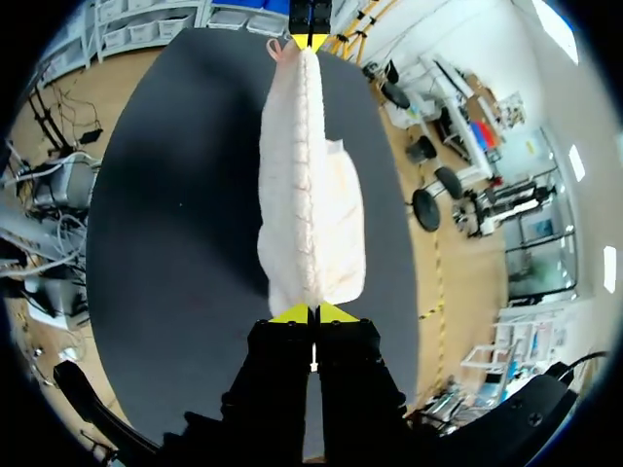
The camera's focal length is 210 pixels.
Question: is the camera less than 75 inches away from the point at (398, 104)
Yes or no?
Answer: yes

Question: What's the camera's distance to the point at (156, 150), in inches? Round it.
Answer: 10 inches or so.

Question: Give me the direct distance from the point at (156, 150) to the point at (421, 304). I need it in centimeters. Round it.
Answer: Approximately 184 centimeters.

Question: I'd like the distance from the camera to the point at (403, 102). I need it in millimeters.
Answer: Looks like 1261 millimeters.

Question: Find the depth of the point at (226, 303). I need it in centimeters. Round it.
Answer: 28 centimeters from the camera.

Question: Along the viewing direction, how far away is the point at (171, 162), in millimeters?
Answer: It's roughly 275 millimeters from the lens.

